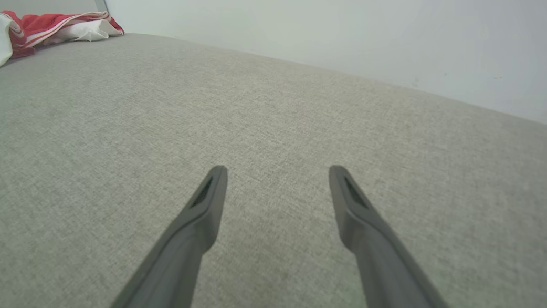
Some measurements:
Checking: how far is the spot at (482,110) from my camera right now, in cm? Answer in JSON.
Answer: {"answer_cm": 24.4}
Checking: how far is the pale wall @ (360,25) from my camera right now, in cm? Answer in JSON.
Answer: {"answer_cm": 45.1}
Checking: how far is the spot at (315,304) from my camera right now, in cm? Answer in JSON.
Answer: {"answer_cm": 9.4}
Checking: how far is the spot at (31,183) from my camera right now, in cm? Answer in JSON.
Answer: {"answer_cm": 14.6}
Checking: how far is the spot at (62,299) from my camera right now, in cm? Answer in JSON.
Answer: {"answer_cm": 9.7}
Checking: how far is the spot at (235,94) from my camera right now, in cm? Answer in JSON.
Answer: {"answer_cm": 23.7}
